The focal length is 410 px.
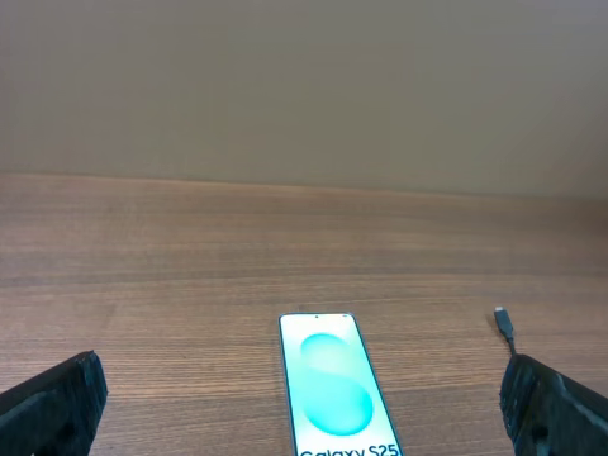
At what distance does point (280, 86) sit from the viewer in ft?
1.847

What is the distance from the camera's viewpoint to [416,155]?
644mm

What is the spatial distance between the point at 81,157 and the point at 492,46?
1.961 feet

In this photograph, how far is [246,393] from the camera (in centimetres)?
29.8

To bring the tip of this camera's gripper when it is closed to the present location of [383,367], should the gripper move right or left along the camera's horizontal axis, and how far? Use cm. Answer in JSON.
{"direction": "right", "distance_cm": 6.4}

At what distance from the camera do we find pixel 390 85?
584 mm

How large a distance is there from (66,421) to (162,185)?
0.533 meters

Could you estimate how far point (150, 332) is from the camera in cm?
33.9

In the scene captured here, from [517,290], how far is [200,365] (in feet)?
1.141

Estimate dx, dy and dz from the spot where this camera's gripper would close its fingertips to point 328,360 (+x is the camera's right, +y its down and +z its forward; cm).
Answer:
(1.9, 7.3, 23.6)

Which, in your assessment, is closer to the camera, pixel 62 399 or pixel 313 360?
pixel 62 399

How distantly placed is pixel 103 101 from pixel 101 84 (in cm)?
2.3

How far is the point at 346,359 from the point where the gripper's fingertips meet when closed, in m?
0.252

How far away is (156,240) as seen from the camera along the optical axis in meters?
0.459

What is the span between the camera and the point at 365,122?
23.87 inches

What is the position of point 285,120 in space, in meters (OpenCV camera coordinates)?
(-0.026, -0.153, 0.588)

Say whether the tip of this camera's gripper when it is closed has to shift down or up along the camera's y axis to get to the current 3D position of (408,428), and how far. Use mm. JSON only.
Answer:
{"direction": "down", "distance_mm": 108}

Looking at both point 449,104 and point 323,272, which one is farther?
point 449,104

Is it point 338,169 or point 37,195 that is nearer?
point 37,195

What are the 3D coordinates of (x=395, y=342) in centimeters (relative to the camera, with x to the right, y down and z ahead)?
(8.1, 10.1, 36.1)

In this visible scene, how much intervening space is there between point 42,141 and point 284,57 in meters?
0.343

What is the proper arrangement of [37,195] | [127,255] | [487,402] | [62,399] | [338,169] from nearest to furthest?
[62,399], [487,402], [127,255], [37,195], [338,169]

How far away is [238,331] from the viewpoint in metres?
0.352

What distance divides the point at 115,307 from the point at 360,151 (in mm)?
412

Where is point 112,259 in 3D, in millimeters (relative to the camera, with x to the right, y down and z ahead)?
(-195, 32, 420)

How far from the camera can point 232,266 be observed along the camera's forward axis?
17.03 inches

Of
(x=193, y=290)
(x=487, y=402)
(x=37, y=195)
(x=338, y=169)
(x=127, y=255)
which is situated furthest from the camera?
(x=338, y=169)
